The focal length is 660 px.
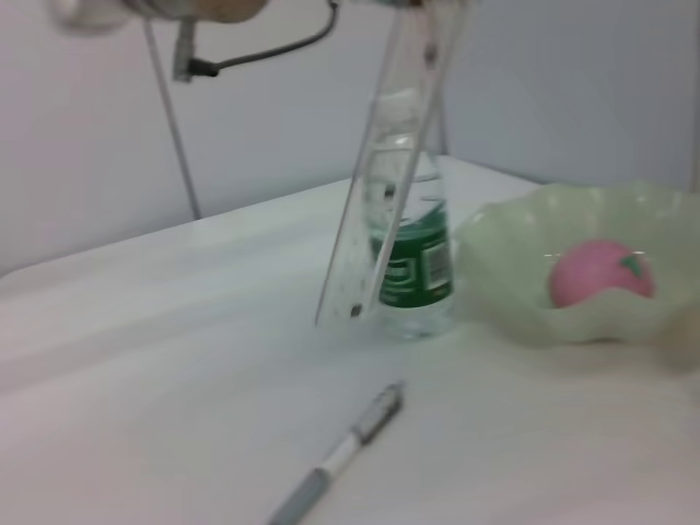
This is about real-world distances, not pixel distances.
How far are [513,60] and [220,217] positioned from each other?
0.396 m

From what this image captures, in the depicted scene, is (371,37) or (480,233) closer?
(480,233)

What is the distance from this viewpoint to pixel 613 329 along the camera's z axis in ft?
1.389

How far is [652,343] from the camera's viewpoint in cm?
43.8

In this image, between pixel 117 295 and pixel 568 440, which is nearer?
pixel 568 440

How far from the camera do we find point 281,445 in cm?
40.0

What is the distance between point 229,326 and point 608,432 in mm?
311

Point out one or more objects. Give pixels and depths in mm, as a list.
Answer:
- ruler (383, 186): 451 mm
- upright bottle (410, 264): 459 mm

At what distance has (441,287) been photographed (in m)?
0.474

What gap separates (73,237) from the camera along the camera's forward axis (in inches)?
31.52

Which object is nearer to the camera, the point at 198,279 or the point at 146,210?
the point at 198,279

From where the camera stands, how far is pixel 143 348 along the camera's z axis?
21.36 inches

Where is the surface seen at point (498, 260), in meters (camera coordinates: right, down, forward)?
(0.112, -0.003, 0.529)

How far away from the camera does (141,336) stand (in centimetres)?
56.4

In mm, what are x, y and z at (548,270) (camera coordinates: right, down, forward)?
(156, 5, 541)

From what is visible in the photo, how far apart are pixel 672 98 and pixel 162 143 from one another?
568 mm

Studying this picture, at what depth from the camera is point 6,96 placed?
0.724m

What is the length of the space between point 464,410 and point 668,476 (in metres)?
0.116
